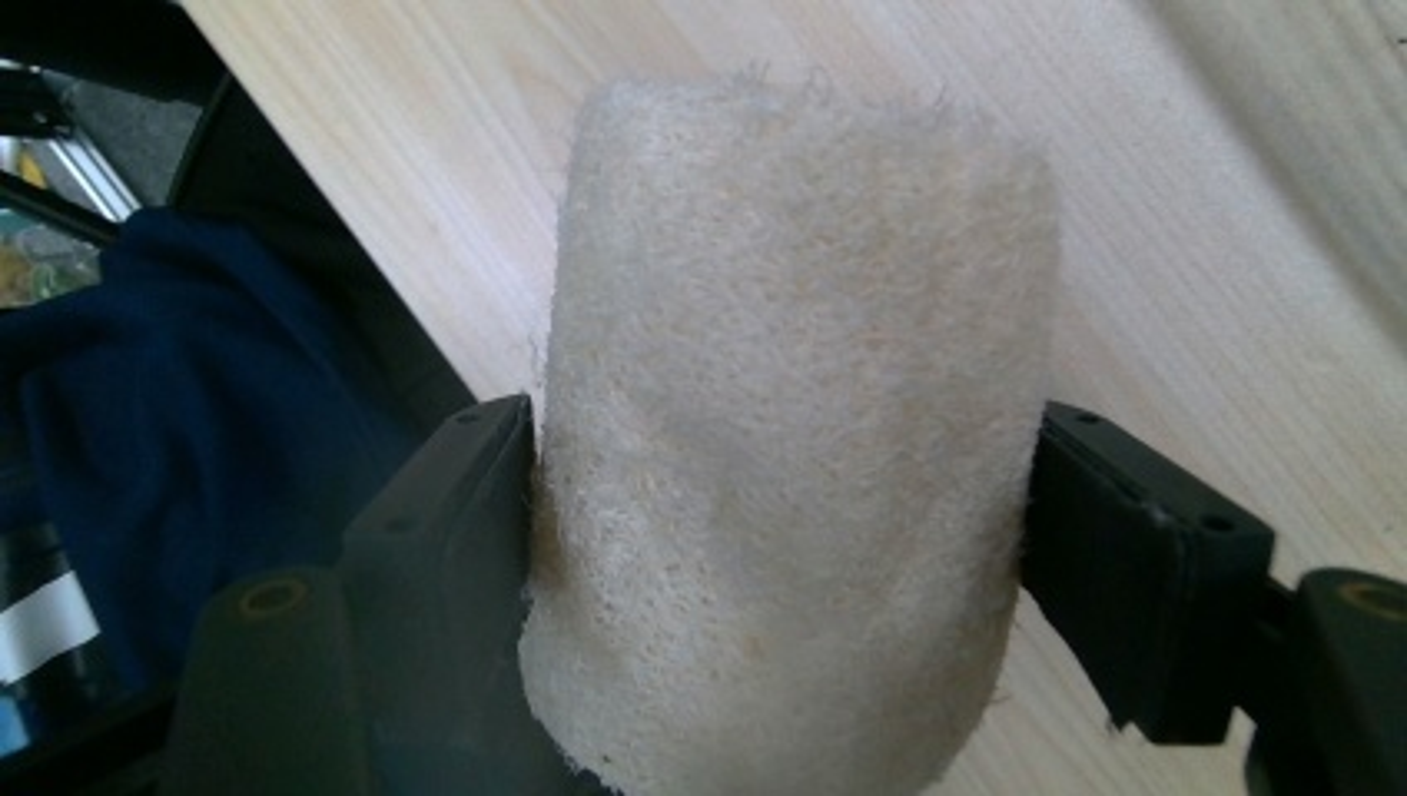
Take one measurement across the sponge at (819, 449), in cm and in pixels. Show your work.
Actual size ≈ 5.5 cm
Edges: (543, 421), (1025, 471)
Size in the image = √((1025 − 543)² + (471 − 421)²) = 485 px
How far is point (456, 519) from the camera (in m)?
0.072
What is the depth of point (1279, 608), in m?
0.067
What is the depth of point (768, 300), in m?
0.069
